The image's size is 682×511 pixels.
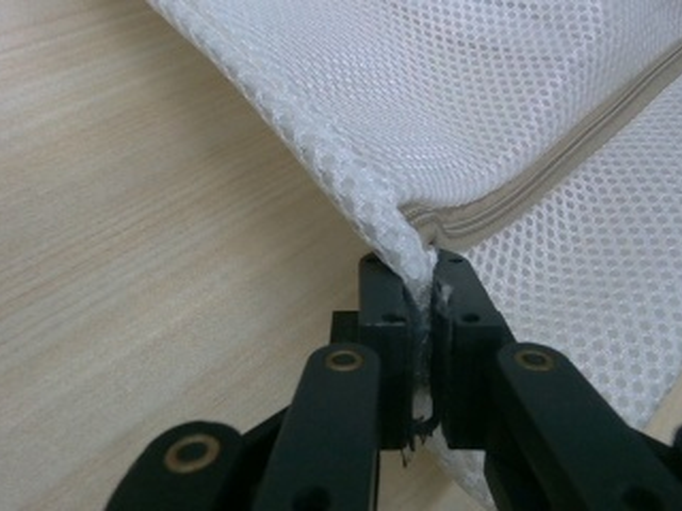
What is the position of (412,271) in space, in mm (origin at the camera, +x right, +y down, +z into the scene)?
(14, 3, 92)

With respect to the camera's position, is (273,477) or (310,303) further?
(310,303)

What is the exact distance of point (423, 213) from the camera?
12.7 cm

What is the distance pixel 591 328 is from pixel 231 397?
99mm

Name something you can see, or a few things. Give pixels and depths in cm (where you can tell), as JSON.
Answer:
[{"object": "beige zipper", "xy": [570, 150], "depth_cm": 17.3}, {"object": "mesh bag", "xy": [559, 75]}]

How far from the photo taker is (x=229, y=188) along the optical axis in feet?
0.48

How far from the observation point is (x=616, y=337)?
12.3 centimetres

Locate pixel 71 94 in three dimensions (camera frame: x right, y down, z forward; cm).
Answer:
(-8.4, -5.0, 15.0)

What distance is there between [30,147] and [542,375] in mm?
147

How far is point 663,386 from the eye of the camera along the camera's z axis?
10.8 cm

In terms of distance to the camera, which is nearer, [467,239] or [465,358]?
[465,358]

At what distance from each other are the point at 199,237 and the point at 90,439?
0.188ft

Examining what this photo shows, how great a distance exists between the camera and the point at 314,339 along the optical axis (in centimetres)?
13.0

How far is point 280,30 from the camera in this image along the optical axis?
172 mm

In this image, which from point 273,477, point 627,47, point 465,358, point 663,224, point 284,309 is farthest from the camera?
point 627,47

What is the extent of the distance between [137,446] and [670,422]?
155 millimetres

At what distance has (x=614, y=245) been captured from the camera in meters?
0.15

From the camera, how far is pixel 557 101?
17.5 cm
